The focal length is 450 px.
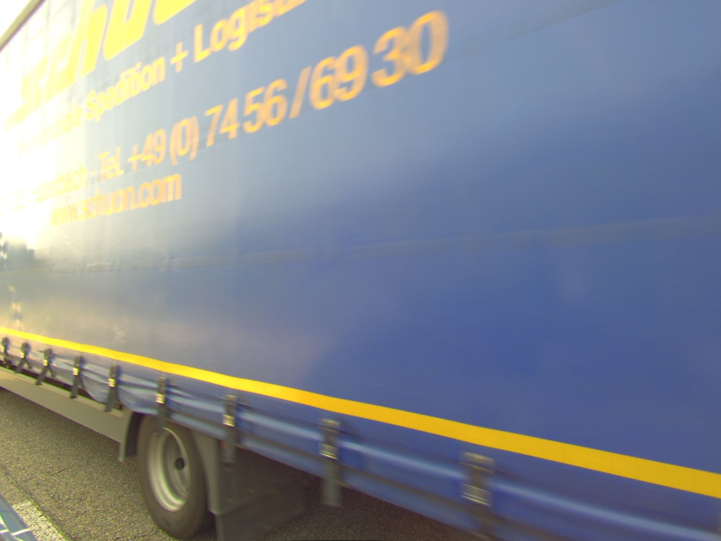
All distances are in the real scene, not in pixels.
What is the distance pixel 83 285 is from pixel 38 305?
3.00ft

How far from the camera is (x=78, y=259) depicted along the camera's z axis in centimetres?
302

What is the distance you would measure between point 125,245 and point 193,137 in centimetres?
95

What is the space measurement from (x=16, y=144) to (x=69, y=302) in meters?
1.88

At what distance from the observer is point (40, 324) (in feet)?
11.3

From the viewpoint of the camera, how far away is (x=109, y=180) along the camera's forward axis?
2.79 meters

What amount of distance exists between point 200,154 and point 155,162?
1.98 feet

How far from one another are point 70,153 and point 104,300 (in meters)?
1.18

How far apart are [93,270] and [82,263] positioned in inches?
6.0

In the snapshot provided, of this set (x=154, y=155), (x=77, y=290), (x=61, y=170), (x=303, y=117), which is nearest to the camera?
(x=303, y=117)

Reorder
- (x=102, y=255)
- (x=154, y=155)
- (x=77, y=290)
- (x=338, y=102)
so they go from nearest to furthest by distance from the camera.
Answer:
(x=338, y=102) < (x=154, y=155) < (x=102, y=255) < (x=77, y=290)

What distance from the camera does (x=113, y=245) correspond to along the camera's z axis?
2.75 m

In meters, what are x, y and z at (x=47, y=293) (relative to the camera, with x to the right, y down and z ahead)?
(-2.43, 0.17, 3.36)

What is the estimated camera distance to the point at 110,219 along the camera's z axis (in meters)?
2.76

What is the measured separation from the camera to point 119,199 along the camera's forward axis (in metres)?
2.72

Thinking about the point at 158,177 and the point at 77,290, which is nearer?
the point at 158,177

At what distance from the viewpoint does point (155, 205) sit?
2480 mm

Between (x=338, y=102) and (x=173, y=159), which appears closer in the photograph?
(x=338, y=102)

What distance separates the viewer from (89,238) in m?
2.95

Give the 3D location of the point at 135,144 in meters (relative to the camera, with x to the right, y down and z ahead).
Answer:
(-1.34, -0.72, 2.60)

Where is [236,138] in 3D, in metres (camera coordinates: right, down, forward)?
(-0.59, -0.60, 2.08)

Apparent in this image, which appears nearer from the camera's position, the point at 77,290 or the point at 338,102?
the point at 338,102

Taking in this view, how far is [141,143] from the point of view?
2.57 meters
